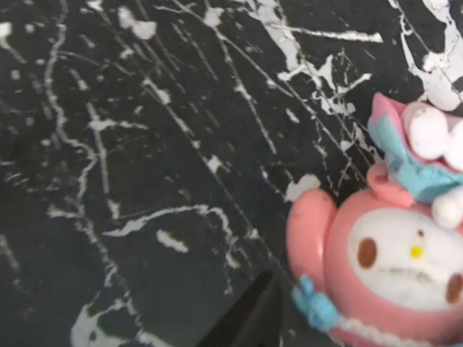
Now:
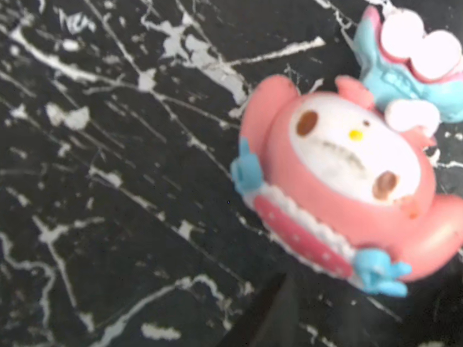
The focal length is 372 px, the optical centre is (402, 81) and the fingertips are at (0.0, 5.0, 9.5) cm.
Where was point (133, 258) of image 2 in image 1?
[164, 171]
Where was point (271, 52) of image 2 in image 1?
[331, 31]
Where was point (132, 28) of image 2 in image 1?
out of view
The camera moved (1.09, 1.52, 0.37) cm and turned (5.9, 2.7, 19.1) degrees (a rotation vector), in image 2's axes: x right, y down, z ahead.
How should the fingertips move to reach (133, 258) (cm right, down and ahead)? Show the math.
In image 1: (164, 171)
Lens distortion: small
Corrected for the turn = (164, 171) rotated by (-5.9, -2.7, -19.1) degrees = (181, 298)
Shift in x = 181 - 133 = 48 px
Pixels from centre = 181 - 402 = -221 px
Depth = (focal length * move right - pixels from centre * move ahead) / shift = (372 * 1.09 - (-221) * 0.37) / 48 = (405.48 - (-81.77)) / 48 = 487.25 / 48 = 10.2 cm
Right of the camera: about -7.4 cm
Down from the camera: about 4.5 cm
Offset = (right, down, depth) - fingertips = (-7.4, 4.5, 10.2) - (0.0, 5.0, 9.5) = (-7.4, -0.5, 0.7) cm
Between the fingers? no
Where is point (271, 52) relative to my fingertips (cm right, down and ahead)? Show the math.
In image 1: (331, 31)
Lens distortion: small
Corrected for the turn = (331, 31) rotated by (-5.9, -2.7, -19.1) degrees = (307, 98)
Shift in y = 98 - 52 = 46 px
Pixels from centre = 98 - 81 = 17 px
Depth = (focal length * move down - pixels from centre * move ahead) / shift = (372 * 1.52 - 17 * 0.37) / 46 = (565.44 - 6.29) / 46 = 559.15 / 46 = 12.2 cm
Right of the camera = (x - centre x) * depth / focal length = (271 - 402) * 12.2 / 372 = -4.3 cm
Down from the camera = (y - centre y) * depth / focal length = (52 - 81) * 12.2 / 372 = -1.0 cm
Offset = (right, down, depth) - fingertips = (-4.3, -1.0, 12.2) - (0.0, 5.0, 9.5) = (-4.3, -6.0, 2.7) cm
Between the fingers? no
